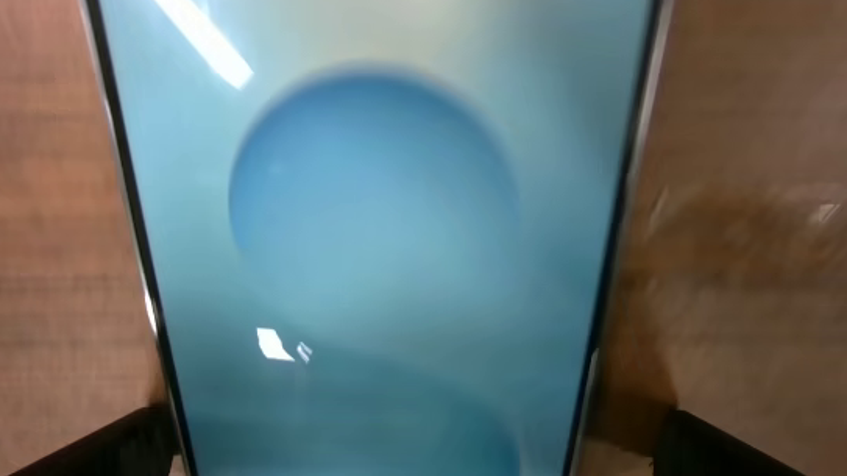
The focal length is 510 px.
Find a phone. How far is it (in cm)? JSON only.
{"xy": [379, 122], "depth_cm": 7.1}
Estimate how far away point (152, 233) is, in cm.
8.0
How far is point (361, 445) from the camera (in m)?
0.10
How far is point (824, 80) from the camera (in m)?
0.07
